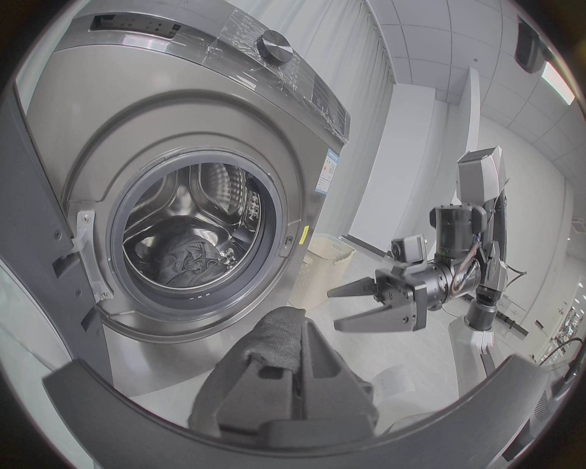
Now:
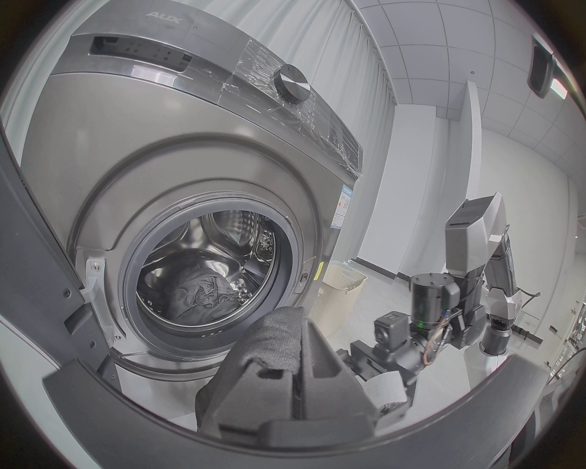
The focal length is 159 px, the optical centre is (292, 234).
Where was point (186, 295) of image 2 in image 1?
[175, 261]
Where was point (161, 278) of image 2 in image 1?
[151, 248]
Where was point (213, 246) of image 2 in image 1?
[202, 214]
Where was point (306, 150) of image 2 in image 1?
[289, 110]
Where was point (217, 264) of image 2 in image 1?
[205, 232]
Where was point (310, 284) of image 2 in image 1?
[295, 248]
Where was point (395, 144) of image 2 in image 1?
[391, 123]
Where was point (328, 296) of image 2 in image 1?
[316, 265]
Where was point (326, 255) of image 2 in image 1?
[312, 219]
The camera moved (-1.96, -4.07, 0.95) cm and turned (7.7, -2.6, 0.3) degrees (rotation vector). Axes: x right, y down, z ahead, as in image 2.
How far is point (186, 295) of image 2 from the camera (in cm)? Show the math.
In image 1: (175, 261)
Lens distortion: too large to triangulate
Estimated depth ≈ 39.0 cm
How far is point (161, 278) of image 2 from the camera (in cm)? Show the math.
In image 1: (151, 248)
Lens distortion: too large to triangulate
Estimated depth ≈ 41.3 cm
